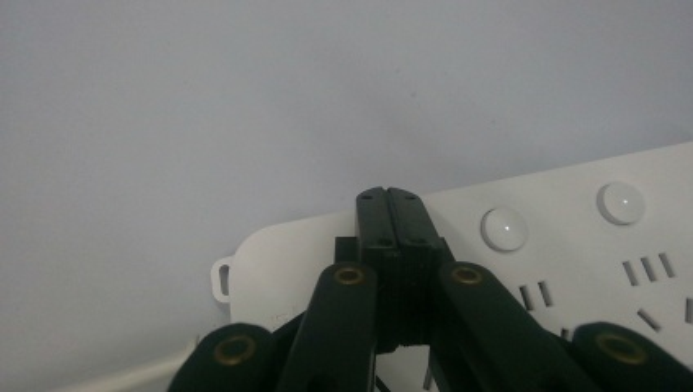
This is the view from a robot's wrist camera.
The range from the camera to the white power strip at pixel (581, 240) is 0.114m.
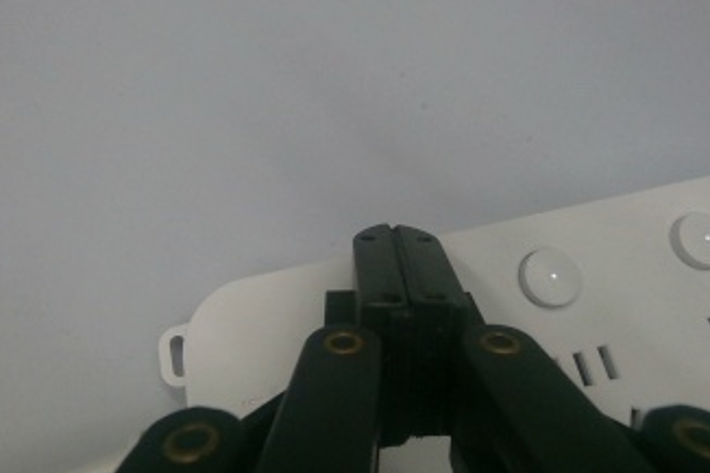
The range from the camera to the white power strip at pixel (652, 295) is 0.114m.
